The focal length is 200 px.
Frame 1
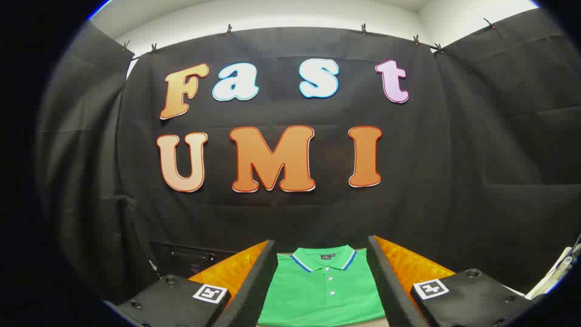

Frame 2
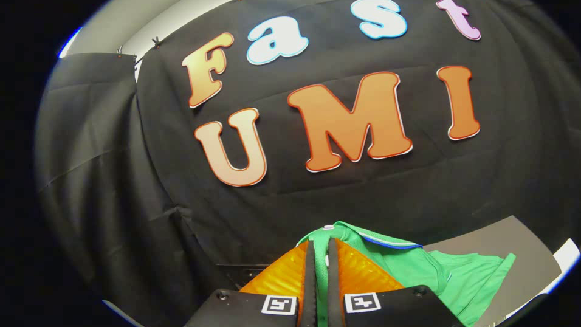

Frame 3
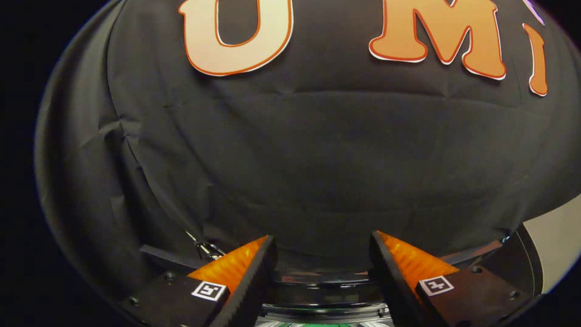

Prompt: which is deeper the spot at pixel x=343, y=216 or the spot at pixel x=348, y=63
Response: the spot at pixel x=343, y=216

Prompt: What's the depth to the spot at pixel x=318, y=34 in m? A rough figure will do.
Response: 0.31 meters

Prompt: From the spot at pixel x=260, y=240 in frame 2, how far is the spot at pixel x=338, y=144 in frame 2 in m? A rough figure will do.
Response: 0.62 meters

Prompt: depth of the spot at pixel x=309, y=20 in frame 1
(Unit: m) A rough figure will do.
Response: 1.00 meters

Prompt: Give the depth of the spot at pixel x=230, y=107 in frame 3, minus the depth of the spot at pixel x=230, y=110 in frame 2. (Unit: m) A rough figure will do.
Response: -0.28 meters

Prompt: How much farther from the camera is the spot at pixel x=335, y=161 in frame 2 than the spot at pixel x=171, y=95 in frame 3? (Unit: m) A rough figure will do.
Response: 0.21 meters

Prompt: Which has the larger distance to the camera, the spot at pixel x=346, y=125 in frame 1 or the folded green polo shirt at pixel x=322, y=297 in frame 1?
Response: the spot at pixel x=346, y=125 in frame 1

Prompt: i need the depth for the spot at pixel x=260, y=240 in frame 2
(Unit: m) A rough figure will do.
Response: 0.88 meters

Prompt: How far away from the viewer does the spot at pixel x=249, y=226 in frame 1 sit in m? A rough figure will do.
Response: 0.89 meters

